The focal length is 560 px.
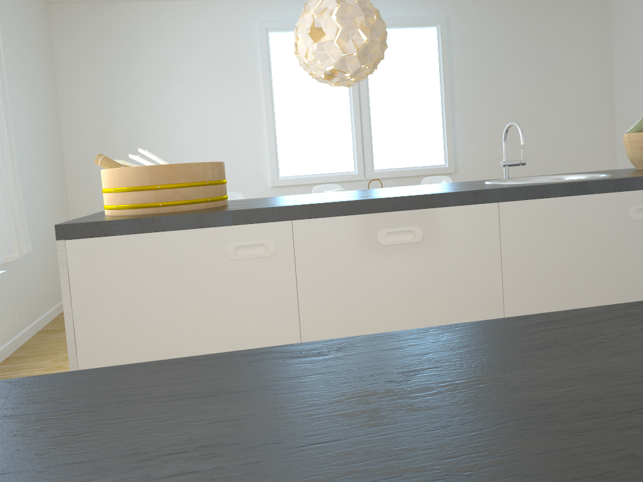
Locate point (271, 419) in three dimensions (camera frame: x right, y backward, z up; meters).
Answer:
(-0.02, -0.22, -0.07)

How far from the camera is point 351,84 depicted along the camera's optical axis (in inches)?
149

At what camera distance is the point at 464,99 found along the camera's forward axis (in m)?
5.68

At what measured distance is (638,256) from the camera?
170 cm

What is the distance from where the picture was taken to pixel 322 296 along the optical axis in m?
1.55

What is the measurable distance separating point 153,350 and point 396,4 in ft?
16.1

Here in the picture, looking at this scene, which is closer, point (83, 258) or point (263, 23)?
point (83, 258)

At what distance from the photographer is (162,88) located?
5178 millimetres

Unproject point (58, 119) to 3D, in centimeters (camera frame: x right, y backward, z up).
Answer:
(-239, -503, 111)

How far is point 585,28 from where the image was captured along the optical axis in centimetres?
581

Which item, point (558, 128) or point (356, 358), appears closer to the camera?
point (356, 358)

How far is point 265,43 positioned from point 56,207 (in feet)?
7.88

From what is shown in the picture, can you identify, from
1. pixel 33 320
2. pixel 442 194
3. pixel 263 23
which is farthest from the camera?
pixel 263 23

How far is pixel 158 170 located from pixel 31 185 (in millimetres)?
3180

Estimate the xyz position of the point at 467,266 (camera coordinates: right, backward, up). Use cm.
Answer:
(42, -161, -7)

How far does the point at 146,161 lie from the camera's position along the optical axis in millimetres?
1917

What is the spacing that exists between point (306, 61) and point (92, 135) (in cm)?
256

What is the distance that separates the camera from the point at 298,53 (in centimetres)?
376

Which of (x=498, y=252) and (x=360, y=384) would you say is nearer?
(x=360, y=384)

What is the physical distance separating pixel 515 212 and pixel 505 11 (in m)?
4.83

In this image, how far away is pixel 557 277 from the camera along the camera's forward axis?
1660mm

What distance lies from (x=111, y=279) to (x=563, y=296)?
1.28 metres

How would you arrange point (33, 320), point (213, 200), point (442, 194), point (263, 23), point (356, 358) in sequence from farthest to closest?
point (263, 23) > point (33, 320) > point (213, 200) > point (442, 194) > point (356, 358)
